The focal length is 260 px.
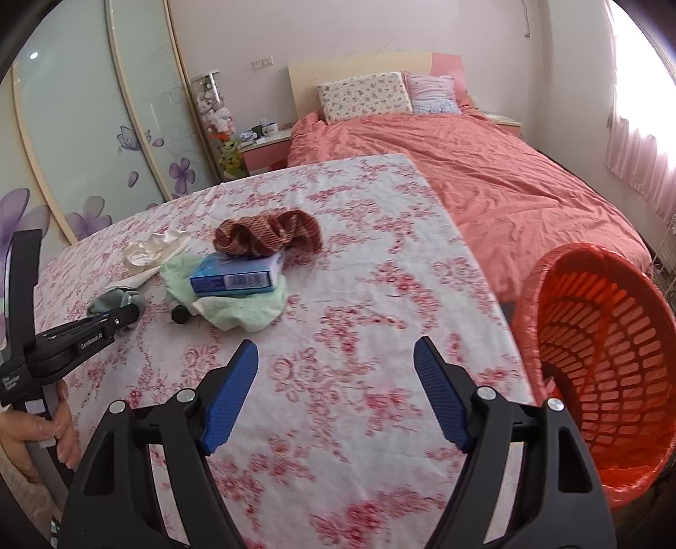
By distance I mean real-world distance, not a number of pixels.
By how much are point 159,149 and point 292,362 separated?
1.87 meters

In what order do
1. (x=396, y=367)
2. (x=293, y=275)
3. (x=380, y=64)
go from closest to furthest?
(x=396, y=367) → (x=293, y=275) → (x=380, y=64)

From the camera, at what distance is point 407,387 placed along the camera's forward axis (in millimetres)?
141

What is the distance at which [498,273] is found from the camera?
500 mm

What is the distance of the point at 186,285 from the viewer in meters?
0.20

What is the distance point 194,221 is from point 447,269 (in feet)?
1.11

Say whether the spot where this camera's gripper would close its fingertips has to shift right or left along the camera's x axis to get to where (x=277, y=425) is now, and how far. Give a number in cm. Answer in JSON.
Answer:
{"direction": "left", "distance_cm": 3.6}

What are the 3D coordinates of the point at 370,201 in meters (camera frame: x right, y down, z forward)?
(0.039, -0.087, 0.295)

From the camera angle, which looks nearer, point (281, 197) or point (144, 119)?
point (281, 197)

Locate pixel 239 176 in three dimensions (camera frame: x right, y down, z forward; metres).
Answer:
(-0.841, -0.862, 2.042)

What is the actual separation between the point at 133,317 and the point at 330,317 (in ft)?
0.65

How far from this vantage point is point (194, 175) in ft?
5.84

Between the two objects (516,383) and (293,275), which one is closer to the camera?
(516,383)

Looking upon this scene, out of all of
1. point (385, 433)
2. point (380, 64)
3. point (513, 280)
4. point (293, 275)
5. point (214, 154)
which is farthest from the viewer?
point (214, 154)

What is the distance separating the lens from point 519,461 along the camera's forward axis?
0.09 metres

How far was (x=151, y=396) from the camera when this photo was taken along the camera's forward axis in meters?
0.15

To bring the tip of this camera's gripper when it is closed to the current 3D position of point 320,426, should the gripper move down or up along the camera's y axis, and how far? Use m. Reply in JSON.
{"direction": "down", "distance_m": 0.050}

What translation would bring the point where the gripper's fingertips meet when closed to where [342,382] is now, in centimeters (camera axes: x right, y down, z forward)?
(0.2, 2.9, 2.0)

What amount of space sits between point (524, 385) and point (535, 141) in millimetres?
3259

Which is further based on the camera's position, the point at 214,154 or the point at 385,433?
the point at 214,154

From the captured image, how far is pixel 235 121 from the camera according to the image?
1.86 metres

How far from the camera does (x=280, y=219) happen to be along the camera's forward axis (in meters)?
0.20

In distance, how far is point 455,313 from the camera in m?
0.17

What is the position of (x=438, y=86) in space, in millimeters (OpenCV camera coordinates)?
(823, -1529, 1585)

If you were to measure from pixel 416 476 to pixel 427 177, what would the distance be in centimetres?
94.2

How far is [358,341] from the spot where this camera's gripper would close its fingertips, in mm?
42

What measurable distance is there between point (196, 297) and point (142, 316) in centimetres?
9.2
